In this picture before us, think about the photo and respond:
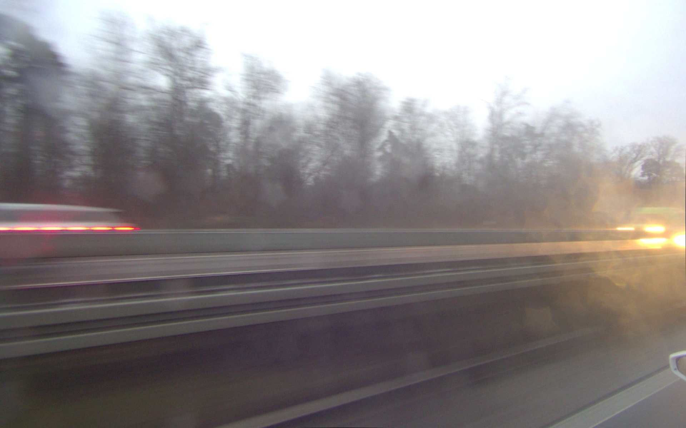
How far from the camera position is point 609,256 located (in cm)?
693

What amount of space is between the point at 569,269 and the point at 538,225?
849mm

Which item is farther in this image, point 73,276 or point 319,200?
point 319,200

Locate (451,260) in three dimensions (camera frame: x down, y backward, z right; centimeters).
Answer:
(69, -576, 174)

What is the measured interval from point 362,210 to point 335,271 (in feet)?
98.9

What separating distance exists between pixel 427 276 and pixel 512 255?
260 centimetres

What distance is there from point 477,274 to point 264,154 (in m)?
35.4

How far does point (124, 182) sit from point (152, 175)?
65 centimetres

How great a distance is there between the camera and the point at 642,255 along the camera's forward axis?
24.9 feet

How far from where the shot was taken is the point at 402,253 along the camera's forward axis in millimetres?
4676

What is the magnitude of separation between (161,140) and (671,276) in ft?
40.6

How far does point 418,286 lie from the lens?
4.28 metres

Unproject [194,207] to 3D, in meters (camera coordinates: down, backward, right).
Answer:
(-0.07, -3.08, -1.32)

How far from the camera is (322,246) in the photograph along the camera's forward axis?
3.84 meters

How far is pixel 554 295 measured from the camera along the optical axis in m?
6.03

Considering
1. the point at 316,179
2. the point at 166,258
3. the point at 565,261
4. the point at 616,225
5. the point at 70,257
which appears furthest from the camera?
the point at 316,179

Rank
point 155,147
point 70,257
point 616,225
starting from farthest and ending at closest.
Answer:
point 155,147, point 616,225, point 70,257

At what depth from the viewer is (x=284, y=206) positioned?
101 feet

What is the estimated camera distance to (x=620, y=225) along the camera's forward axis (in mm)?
7813

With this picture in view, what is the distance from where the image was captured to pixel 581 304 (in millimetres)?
5338

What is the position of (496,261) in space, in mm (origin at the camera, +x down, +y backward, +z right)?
(753, -6177, 2640)

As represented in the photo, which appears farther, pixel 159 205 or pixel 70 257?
pixel 159 205

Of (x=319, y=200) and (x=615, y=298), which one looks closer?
(x=615, y=298)
